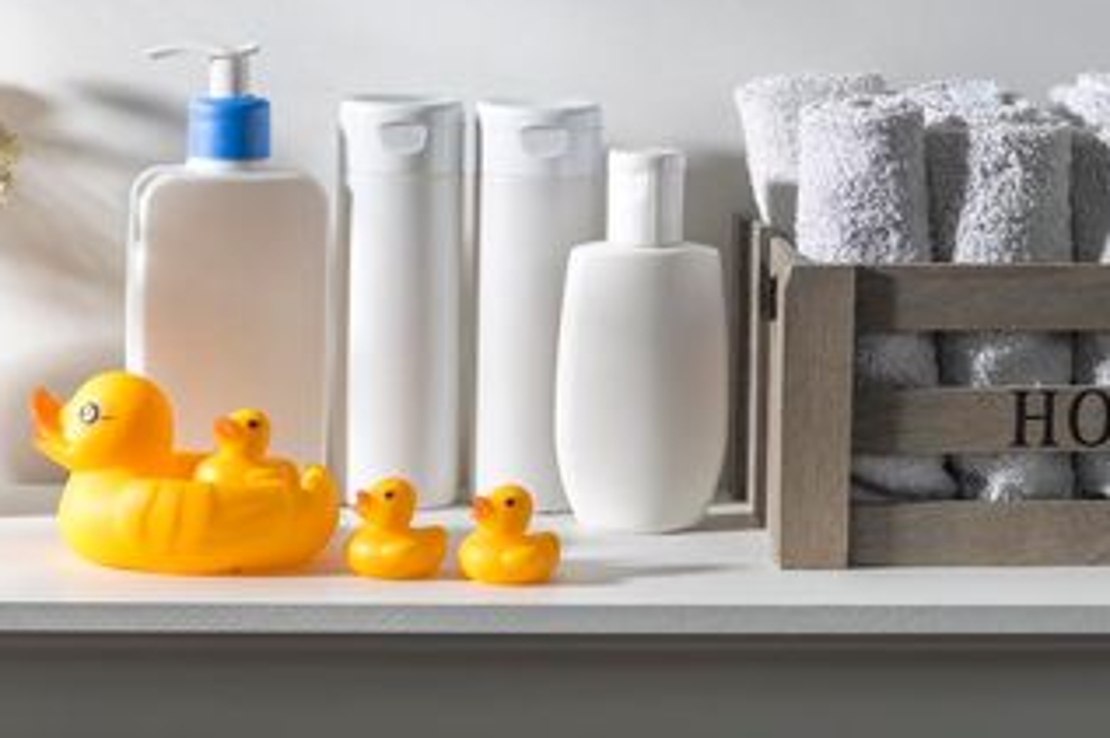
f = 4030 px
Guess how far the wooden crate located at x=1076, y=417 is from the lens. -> 146.8cm
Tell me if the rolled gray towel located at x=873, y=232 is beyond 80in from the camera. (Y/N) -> N
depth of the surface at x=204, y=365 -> 154.4cm
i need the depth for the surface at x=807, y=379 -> 145.6cm
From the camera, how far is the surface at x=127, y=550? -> 145.5cm
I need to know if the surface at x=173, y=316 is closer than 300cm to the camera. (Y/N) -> Y
